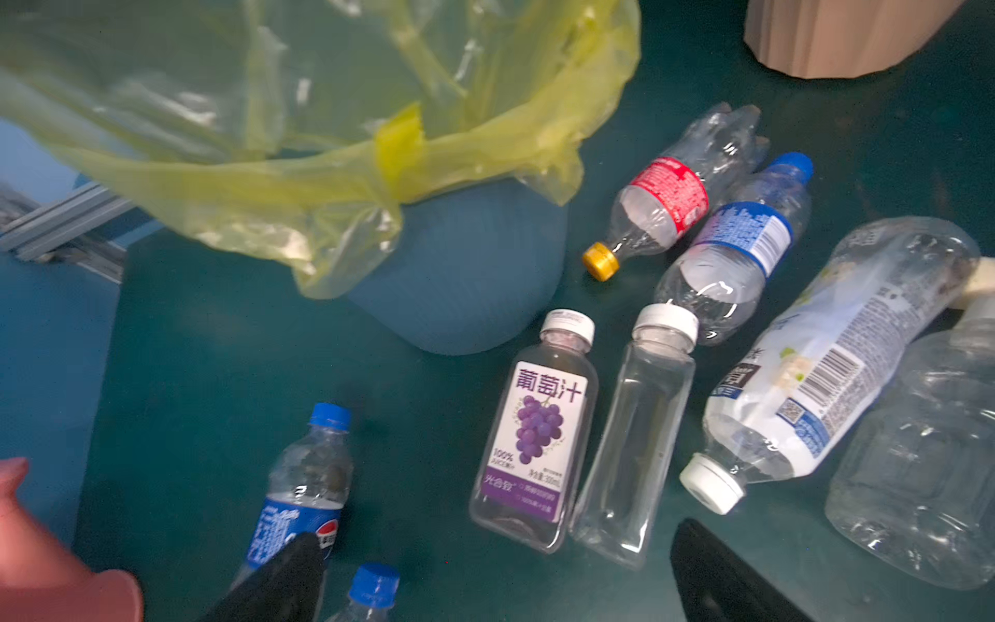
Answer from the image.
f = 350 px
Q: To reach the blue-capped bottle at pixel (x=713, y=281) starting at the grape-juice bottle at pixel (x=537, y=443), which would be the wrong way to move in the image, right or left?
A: left
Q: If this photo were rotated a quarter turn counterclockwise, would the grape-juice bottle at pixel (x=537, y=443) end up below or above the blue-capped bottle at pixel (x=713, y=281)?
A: below
